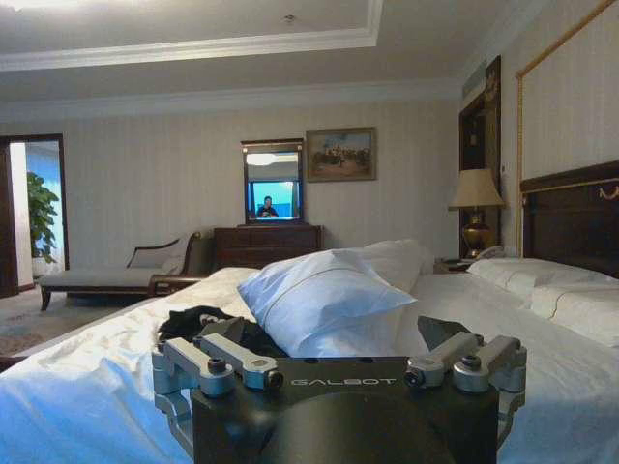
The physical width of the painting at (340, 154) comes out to 2.5 ft.
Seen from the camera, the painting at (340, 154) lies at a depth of 14.1 ft.
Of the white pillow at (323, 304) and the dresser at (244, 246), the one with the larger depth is the dresser.
